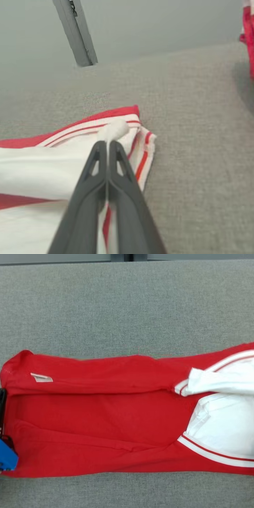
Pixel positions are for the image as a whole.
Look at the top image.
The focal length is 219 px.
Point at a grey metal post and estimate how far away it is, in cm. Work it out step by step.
Position in the image: (72, 22)
Endpoints: (61, 23), (84, 15)
Span in the image = sqrt((84 - 61)^2 + (23 - 15)^2) = 24 px
Physical span: about 6.5 cm
Distance from the camera = focal length * physical span / span in the image = 219 * 6.5 / 24 = 59.3 cm
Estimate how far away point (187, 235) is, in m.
0.115
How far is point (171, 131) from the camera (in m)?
0.171
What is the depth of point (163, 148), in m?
0.161
